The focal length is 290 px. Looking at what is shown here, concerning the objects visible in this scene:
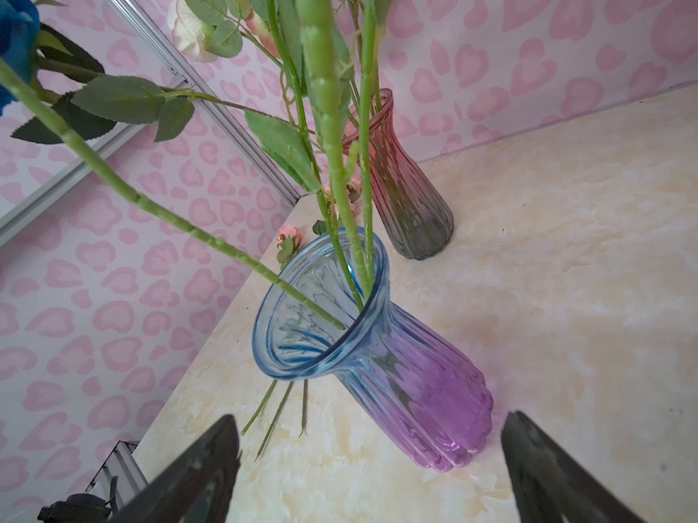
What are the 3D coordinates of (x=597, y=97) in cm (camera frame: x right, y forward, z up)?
(39.3, 43.4, 24.3)

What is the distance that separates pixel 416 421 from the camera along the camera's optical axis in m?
0.216

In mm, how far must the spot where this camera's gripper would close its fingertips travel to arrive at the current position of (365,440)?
283

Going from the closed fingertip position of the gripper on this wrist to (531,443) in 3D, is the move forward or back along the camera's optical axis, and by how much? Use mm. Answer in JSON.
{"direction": "back", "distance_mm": 20}

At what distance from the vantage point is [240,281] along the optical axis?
88.9cm

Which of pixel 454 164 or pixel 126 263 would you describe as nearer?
pixel 454 164

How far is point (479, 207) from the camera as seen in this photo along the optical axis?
0.448m

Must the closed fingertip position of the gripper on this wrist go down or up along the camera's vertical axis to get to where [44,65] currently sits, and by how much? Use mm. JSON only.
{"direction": "up", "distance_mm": 169}

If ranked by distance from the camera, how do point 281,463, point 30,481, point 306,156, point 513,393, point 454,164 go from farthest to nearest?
point 30,481 → point 454,164 → point 281,463 → point 513,393 → point 306,156

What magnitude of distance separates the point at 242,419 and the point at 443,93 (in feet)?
2.110

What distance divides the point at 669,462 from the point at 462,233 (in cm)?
30.7

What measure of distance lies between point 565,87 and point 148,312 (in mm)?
949

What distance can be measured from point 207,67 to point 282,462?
2.742ft

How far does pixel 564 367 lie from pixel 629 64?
16.96 inches

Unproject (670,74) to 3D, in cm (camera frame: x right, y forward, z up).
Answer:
(45.1, 37.7, 24.6)

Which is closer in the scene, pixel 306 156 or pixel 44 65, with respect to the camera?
pixel 306 156

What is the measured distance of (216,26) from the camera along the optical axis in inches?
15.03

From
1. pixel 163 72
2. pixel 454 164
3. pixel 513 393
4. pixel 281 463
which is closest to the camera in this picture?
pixel 513 393

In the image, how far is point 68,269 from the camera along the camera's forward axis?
2.100ft

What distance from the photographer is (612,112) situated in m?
0.401

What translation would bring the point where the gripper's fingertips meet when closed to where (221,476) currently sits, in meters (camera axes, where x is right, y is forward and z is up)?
(-0.042, -0.009, -0.006)

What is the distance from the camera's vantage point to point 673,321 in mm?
230

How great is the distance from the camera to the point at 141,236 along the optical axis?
2.387ft

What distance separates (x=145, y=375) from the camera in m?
0.725

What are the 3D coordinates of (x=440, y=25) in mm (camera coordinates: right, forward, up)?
(150, 466, 360)

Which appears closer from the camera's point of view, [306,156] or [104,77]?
[306,156]

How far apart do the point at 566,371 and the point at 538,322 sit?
5.3cm
